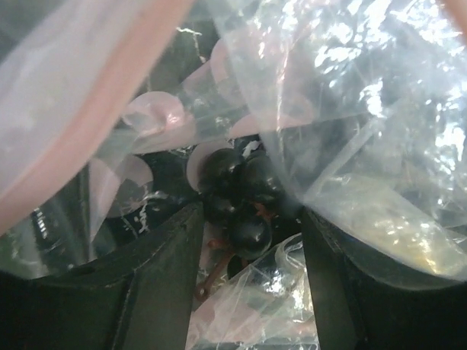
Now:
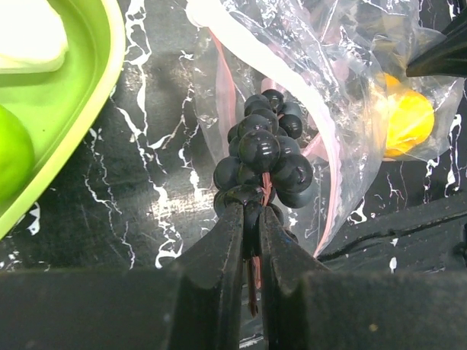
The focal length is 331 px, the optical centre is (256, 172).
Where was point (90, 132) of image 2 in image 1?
out of view
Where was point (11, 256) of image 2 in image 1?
out of view
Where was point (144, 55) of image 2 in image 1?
out of view
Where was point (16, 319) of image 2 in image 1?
on the gripper
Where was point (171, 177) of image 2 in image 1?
out of view
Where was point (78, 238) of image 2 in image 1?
out of view
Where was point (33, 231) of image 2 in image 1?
out of view
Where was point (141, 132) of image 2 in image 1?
out of view
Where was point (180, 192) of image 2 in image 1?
out of view
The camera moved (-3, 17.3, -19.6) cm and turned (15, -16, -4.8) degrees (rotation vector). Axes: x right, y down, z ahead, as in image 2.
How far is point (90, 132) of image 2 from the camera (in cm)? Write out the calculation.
Match in image 1: out of view, so can't triangulate
Depth by eye ≈ 27.9 cm
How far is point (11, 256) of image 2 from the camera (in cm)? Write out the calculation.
Match in image 1: out of view, so can't triangulate
Depth by eye ≈ 26.8 cm
